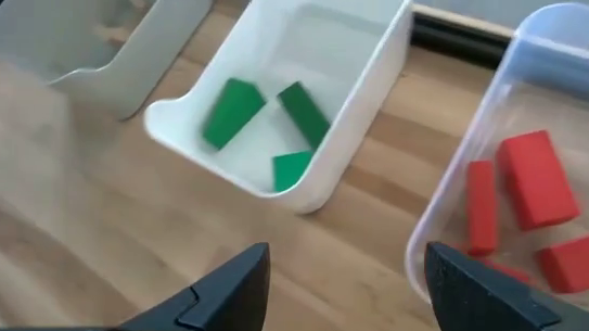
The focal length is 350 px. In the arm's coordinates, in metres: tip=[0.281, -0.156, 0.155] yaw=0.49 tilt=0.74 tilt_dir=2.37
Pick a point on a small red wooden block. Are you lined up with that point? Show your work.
Small red wooden block: pixel (481, 168)
Going straight down, the gripper lands at: (392, 293)
Error right in the image: about 0.068 m
Error up in the image: about 0.079 m
Image right, in the arm's axes = (cos(yaw), sin(yaw)) = (cos(0.49), sin(0.49)) = (0.882, 0.471)
Image up, in the arm's axes = (-sin(yaw), cos(yaw)) = (-0.471, 0.882)
Move = error right * image right + error up * image up = 0.068 * (0.882, 0.471) + 0.079 * (-0.471, 0.882) = (0.023, 0.102) m
Goal = tip + move = (0.281, -0.156) + (0.023, 0.102) = (0.304, -0.054) m
Distance to move = sqrt(0.023^2 + 0.102^2) = 0.105 m
Lined up (within 0.02 m)? 0.105 >= 0.02, so no
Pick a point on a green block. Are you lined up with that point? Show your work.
Green block: pixel (240, 102)
Going straight down, the gripper lands at: (392, 293)
Error right in the image: about -0.117 m
Error up in the image: about 0.162 m
Image right, in the arm's axes = (cos(yaw), sin(yaw)) = (cos(0.49), sin(0.49)) = (0.882, 0.471)
Image up, in the arm's axes = (-sin(yaw), cos(yaw)) = (-0.471, 0.882)
Move = error right * image right + error up * image up = -0.117 * (0.882, 0.471) + 0.162 * (-0.471, 0.882) = (-0.179, 0.088) m
Goal = tip + move = (0.281, -0.156) + (-0.179, 0.088) = (0.102, -0.068) m
Distance to move = sqrt((-0.179)^2 + 0.088^2) = 0.199 m
Lined up (within 0.02 m)? 0.199 >= 0.02, so no
